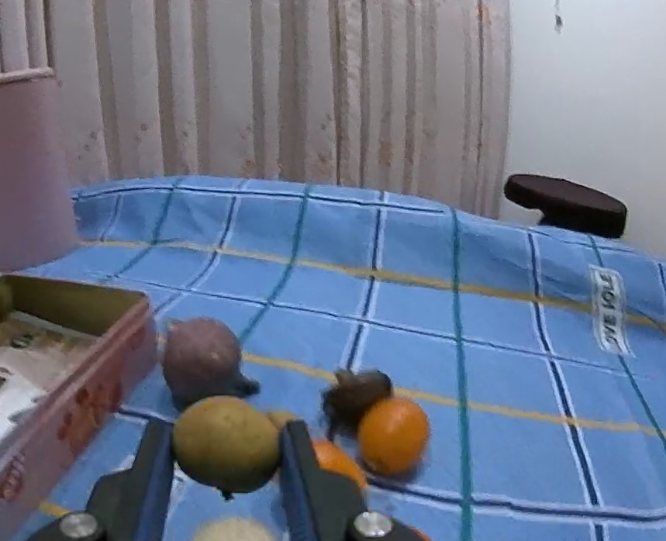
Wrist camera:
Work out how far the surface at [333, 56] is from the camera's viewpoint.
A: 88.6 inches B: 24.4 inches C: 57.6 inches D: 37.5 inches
C
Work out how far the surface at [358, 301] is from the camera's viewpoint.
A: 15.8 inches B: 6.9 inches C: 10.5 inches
A
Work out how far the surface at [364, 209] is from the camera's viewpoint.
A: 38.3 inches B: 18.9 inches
B
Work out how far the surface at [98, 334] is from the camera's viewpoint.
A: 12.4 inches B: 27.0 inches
A
